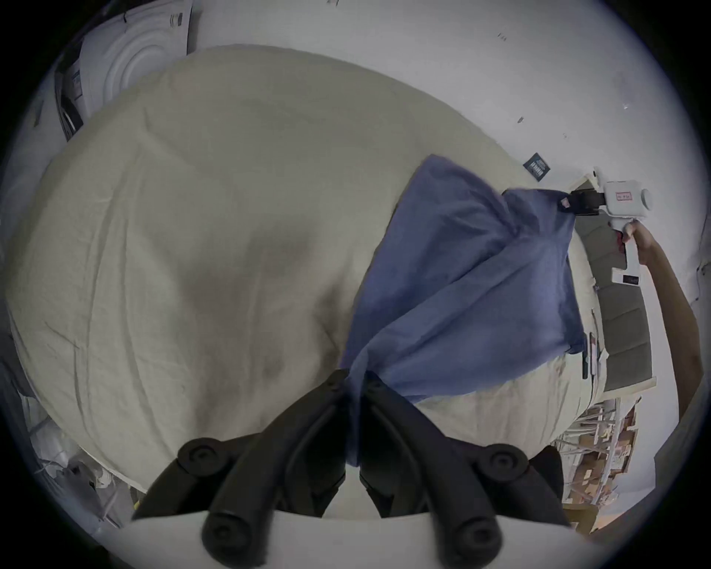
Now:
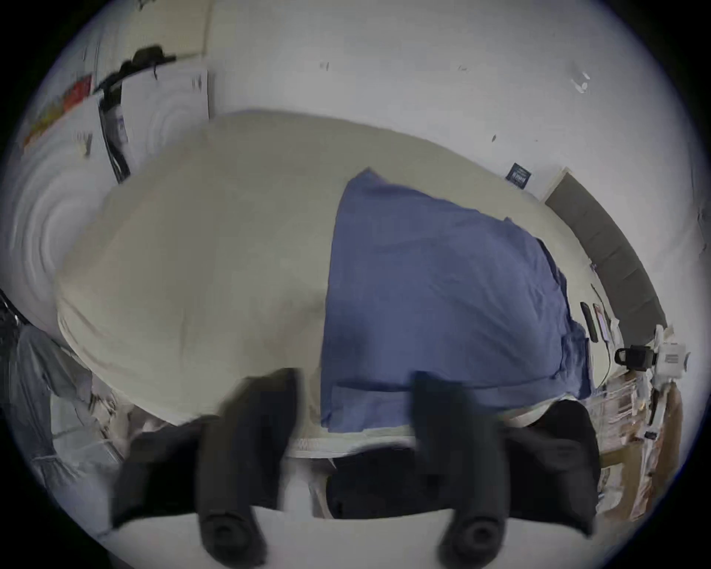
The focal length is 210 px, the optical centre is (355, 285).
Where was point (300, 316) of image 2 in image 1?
[197, 405]
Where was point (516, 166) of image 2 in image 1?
[536, 156]
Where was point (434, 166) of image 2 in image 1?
[452, 133]
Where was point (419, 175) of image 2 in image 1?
[433, 140]
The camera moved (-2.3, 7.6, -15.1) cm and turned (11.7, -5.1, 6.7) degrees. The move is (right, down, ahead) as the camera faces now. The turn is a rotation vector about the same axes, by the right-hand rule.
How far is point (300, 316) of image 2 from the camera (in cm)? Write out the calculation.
In image 1: (197, 405)
Lens distortion: too large to triangulate
Depth by eye ≈ 24.0 cm
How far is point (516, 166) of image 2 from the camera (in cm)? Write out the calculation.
In image 1: (536, 156)
Lens distortion: too large to triangulate
Depth by eye ≈ 92.6 cm
